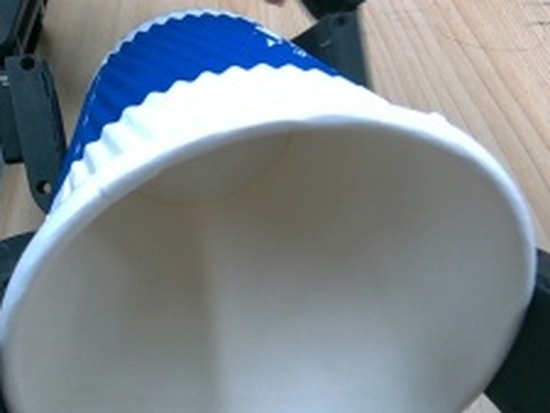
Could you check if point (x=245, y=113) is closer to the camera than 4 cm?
no
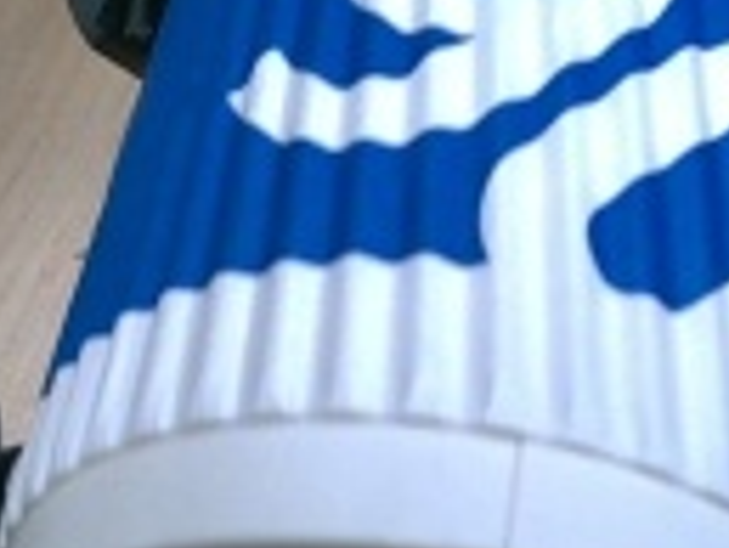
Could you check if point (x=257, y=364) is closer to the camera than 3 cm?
no
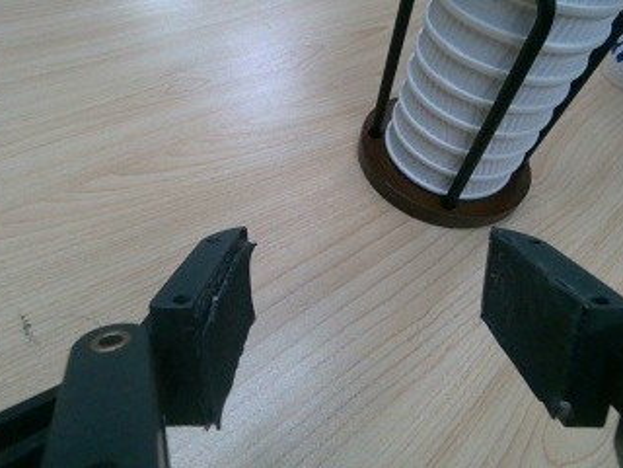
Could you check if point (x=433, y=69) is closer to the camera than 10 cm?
no
